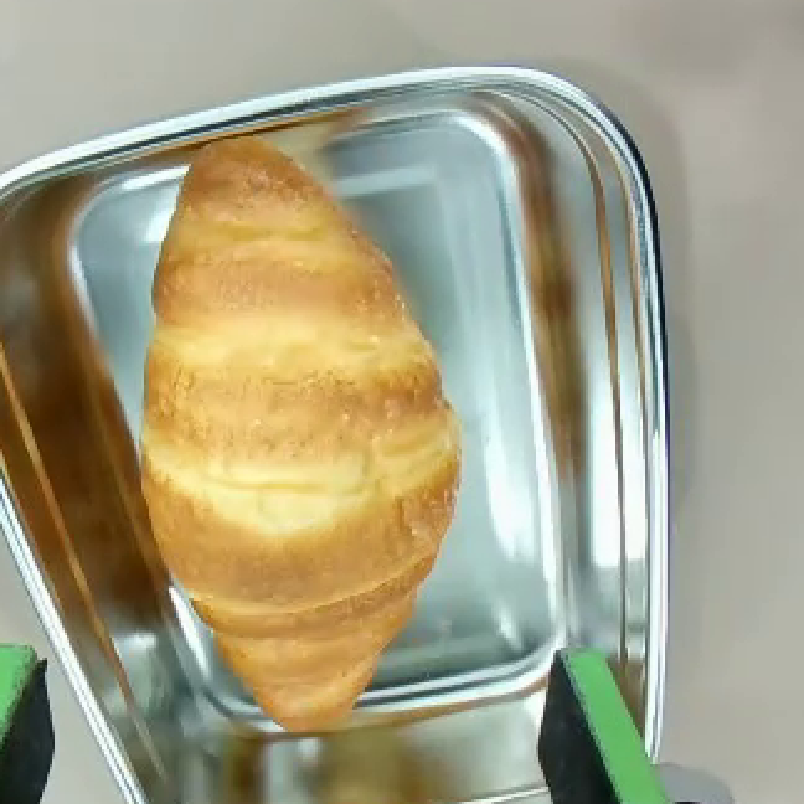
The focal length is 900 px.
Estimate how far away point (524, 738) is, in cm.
22.5
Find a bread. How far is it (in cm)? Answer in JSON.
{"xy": [301, 430], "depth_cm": 16.8}
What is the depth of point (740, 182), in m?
0.191
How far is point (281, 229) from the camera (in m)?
0.167
